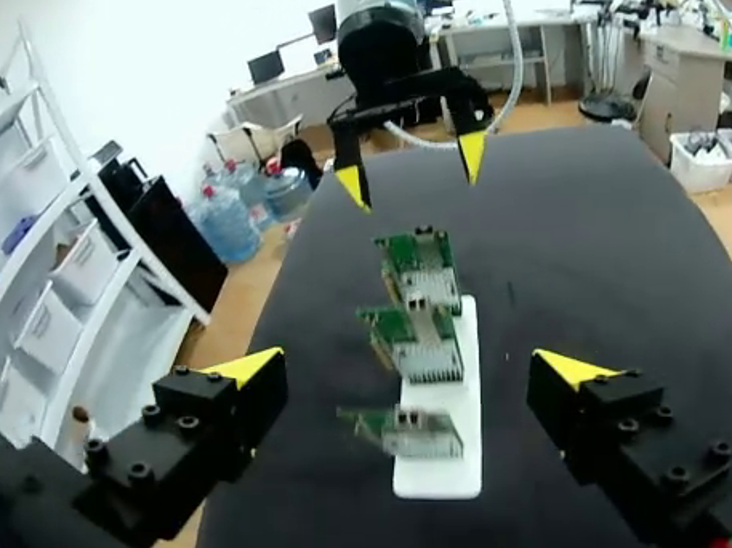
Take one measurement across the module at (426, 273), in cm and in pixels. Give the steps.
True size ≈ 6.7 cm
Edge pixels: (385, 282), (454, 268)
Size in pixels = √((454 − 385)² + (282 − 268)²) = 70 px
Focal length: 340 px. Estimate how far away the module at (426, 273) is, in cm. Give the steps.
Depth = focal length × true size / size in pixels = 340 × 6.7 / 70 = 32.5 cm
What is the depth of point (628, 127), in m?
0.593
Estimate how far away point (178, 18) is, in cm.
175.1
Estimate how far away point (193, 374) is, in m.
0.069
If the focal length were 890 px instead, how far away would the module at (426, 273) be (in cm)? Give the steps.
Depth = focal length × true size / size in pixels = 890 × 6.7 / 70 = 85.2 cm
